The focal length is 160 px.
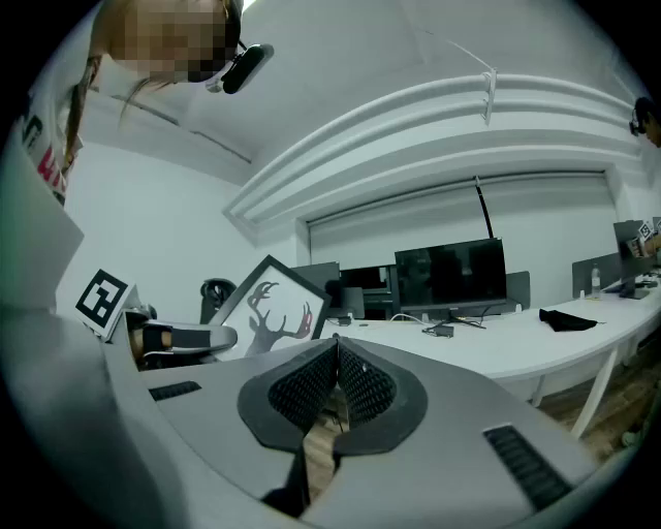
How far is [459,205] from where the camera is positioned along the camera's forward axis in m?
1.030

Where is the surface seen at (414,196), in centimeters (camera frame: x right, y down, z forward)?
(68.1, -57.1, 121.3)

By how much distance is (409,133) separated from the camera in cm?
92.2

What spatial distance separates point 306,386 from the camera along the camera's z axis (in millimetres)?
69

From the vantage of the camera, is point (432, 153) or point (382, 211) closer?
point (432, 153)

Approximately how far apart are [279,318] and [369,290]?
1329mm

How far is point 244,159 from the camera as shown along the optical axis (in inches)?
80.60

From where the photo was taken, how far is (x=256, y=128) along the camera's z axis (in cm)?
170.7

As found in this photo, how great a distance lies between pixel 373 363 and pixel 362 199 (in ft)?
4.750

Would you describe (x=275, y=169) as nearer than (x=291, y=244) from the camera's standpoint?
Yes

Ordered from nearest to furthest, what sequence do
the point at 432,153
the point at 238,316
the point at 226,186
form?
the point at 238,316 → the point at 432,153 → the point at 226,186

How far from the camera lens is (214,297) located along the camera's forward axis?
70.2 cm

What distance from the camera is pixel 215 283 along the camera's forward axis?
675 millimetres

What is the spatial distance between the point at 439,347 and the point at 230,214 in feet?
7.849

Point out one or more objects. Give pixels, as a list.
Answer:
- table (495, 346)

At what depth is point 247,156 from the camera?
2064mm

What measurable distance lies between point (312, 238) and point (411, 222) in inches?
42.34

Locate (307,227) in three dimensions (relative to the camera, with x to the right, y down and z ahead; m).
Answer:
(-0.343, -0.411, 1.801)
